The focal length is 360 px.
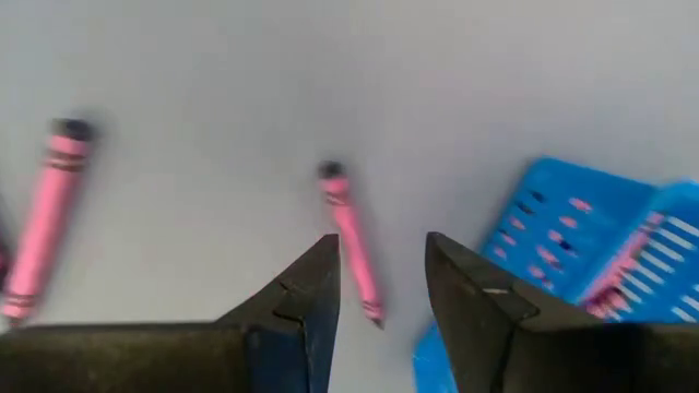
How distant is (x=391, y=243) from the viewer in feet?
0.519

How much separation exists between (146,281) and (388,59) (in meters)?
0.127

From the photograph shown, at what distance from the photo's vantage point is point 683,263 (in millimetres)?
131

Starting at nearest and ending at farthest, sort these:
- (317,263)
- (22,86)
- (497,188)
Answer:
(317,263), (22,86), (497,188)

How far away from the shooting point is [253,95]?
0.117m

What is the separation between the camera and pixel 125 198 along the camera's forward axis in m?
0.125

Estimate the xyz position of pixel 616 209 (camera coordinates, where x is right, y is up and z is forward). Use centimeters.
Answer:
(8.5, -0.4, 11.2)

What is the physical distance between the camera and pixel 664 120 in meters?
0.154

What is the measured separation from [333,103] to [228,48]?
0.037 metres

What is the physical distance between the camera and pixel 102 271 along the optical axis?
13.7 centimetres

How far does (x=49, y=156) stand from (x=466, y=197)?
0.153m

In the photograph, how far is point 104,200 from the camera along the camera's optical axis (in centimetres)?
12.4

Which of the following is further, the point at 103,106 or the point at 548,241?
the point at 548,241

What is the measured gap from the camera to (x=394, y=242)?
0.519ft

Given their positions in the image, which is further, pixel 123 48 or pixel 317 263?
pixel 123 48

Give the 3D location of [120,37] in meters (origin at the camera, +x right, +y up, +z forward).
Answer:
(-0.066, 0.046, 0.102)

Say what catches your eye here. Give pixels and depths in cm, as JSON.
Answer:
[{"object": "blue tray", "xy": [579, 251], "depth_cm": 11.9}]

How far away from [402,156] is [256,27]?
0.068m
